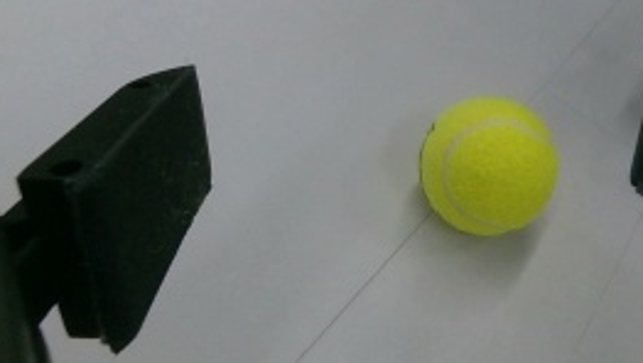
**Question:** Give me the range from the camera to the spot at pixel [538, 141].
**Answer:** Around 22.7 centimetres

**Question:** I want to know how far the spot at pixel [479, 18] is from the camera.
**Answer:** Around 38.2 centimetres

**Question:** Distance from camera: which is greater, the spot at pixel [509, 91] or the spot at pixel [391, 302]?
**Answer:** The spot at pixel [509, 91]

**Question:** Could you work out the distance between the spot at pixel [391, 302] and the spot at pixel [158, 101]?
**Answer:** Around 18.0 centimetres

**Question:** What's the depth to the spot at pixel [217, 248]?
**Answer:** Around 25.0 centimetres

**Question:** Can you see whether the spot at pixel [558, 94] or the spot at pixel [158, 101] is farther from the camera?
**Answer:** The spot at pixel [558, 94]

